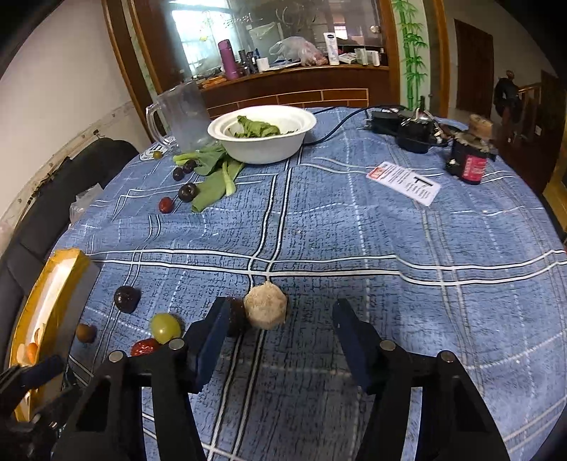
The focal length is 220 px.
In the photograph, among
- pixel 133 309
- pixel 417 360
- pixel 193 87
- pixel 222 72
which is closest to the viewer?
pixel 417 360

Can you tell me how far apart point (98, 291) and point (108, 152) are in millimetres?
1217

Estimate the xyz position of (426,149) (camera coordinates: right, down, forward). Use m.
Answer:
(0.223, -0.145, 0.252)

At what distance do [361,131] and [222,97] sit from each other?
0.873 metres

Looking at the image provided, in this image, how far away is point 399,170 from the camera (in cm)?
23.5

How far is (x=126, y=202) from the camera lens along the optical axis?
32.3 centimetres

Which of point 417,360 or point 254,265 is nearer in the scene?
point 417,360

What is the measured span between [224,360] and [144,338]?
82mm

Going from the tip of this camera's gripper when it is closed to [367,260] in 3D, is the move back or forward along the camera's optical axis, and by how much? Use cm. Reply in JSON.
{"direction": "forward", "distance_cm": 2.7}

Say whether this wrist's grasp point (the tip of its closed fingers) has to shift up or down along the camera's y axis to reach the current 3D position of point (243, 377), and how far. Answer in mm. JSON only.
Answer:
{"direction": "down", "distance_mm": 51}

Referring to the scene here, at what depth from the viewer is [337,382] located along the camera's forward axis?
109 millimetres

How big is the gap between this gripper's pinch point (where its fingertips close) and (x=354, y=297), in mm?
52

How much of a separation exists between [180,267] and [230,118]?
0.243 meters

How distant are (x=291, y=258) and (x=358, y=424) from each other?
133mm

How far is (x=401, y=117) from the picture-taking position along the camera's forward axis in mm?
235

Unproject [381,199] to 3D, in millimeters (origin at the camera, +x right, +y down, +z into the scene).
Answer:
(104, -46, 204)

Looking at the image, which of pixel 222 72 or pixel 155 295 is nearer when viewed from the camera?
pixel 155 295

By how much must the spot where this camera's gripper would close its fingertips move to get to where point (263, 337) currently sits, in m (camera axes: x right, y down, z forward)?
(-0.012, 0.027, 0.011)

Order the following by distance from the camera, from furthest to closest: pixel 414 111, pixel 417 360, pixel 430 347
1. pixel 414 111
2. pixel 430 347
3. pixel 417 360

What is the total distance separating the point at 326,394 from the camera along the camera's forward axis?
10.5cm

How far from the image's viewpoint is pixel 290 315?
0.481 feet

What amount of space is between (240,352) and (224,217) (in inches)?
5.54

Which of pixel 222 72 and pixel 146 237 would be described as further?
pixel 222 72

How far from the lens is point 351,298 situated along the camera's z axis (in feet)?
0.467

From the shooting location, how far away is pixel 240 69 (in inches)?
31.44

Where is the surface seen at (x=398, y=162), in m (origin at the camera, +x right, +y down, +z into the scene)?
(0.160, -0.111, 0.247)

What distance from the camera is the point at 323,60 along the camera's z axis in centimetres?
65.9
